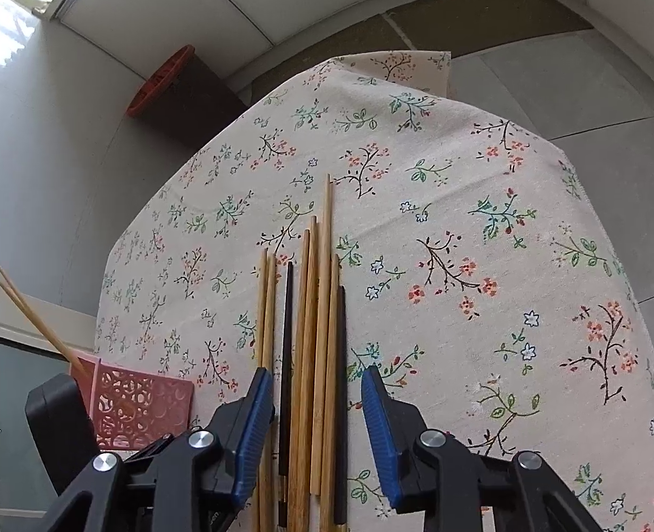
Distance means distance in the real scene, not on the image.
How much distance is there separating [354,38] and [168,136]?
25.55 inches

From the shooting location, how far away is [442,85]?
0.348m

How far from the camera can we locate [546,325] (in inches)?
5.84

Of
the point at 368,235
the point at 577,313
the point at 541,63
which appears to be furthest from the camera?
the point at 541,63

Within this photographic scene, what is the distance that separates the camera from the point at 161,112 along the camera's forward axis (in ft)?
2.380

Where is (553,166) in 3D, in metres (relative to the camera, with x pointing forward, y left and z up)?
(0.184, -0.160, 0.074)

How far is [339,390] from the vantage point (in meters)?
0.196

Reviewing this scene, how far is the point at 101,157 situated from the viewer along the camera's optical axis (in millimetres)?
668

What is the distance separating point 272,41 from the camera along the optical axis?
849 mm

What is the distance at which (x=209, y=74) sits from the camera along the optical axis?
0.751 metres

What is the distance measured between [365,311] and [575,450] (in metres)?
0.157

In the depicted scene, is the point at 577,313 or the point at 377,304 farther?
the point at 377,304

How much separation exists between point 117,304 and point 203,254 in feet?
0.686

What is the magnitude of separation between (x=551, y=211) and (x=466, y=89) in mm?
530

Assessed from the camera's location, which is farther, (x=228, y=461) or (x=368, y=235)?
(x=368, y=235)

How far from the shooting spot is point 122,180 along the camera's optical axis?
0.721 m

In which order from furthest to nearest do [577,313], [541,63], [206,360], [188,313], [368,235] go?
[541,63] → [188,313] → [206,360] → [368,235] → [577,313]

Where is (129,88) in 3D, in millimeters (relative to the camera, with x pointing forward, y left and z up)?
(790, 613, 582)

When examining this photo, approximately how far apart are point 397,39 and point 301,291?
32.43 inches

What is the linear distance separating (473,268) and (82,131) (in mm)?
914

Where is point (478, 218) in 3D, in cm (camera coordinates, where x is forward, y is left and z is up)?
(19.2, -9.6, 3.2)

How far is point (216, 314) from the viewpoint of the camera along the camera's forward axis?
0.283 metres

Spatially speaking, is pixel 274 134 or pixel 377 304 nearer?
pixel 377 304
